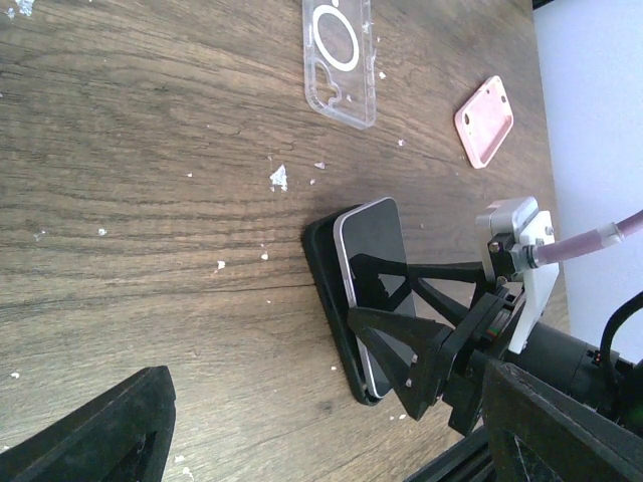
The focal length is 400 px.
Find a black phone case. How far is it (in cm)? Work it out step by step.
Position in the image: (317, 240)
Edges: (330, 216), (347, 380)
Span in the image = √((347 − 330)² + (380 − 216)²) = 165 px
True span ≈ 12.7 cm
Depth = focal length × true span ÷ span in the image = 400 × 12.7 ÷ 165 = 30.8 cm
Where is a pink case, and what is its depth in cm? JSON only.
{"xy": [485, 119], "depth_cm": 52.2}
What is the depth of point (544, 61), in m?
0.760
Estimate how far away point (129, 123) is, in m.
0.214
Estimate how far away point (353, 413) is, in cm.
30.7
